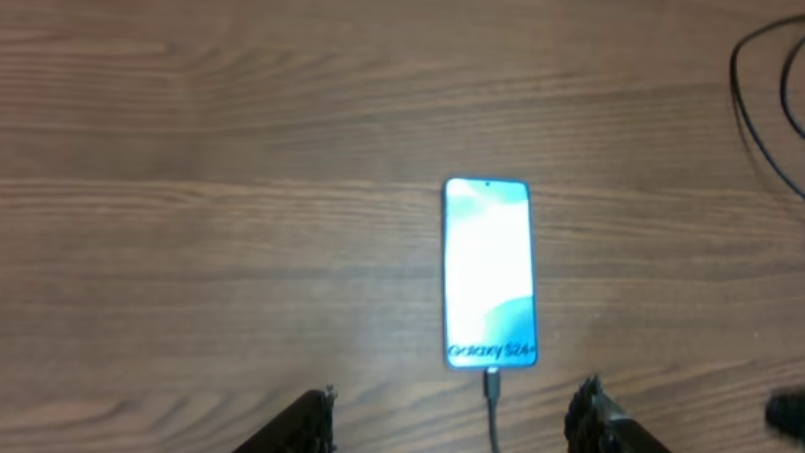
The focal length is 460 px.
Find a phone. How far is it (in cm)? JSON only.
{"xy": [487, 239], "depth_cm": 38.8}
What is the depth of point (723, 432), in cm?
40.0
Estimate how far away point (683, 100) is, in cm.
46.8
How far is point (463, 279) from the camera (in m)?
0.378
